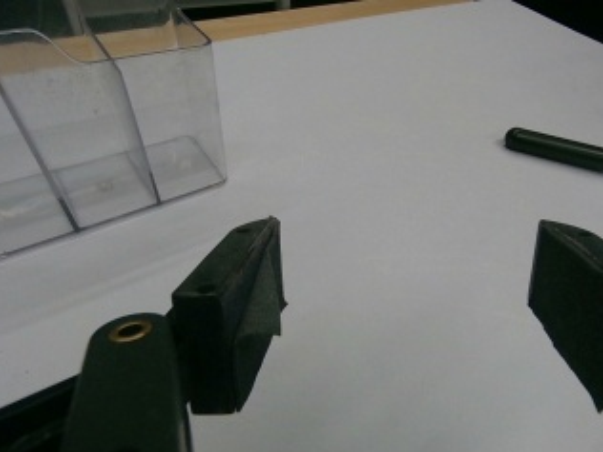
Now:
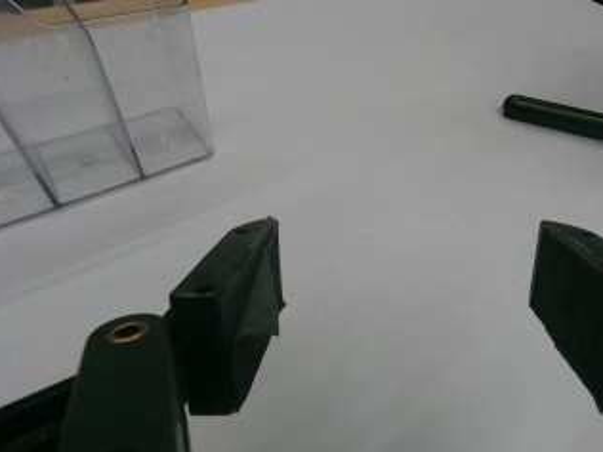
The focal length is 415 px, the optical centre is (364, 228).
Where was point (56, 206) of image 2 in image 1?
[75, 230]
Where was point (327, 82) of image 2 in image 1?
[335, 113]
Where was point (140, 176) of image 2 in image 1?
[156, 202]
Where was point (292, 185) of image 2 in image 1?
[302, 212]
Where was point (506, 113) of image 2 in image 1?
[508, 145]
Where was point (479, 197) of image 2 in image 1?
[483, 226]
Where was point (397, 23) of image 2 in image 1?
[403, 57]
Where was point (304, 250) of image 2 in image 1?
[313, 276]
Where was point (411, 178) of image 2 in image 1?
[416, 206]
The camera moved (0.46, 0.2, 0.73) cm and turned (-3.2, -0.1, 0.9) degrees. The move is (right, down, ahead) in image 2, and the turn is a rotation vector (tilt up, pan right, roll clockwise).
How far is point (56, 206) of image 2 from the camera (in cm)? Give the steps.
Match in image 1: (75, 230)
Lens distortion: small
Without the rotation = (75, 230) rotated by (3.2, 0.1, -0.9) degrees = (76, 211)
Shift in x = 76 - 56 = 20 px
Pixels from centre = 76 - 364 = -288 px
Depth = (focal length * move right - pixels from centre * move ahead) / shift = (415 * 0.46 - (-288) * 0.73) / 20 = (190.9 - (-210.24)) / 20 = 401.14 / 20 = 20.1 cm
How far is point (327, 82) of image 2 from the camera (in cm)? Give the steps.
Match in image 1: (335, 113)
Lens distortion: small
Without the rotation = (335, 113) rotated by (3.2, 0.1, -0.9) degrees = (333, 88)
Shift in x = 333 - 327 = 6 px, too small to triangulate
Estimated depth: about 31.4 cm
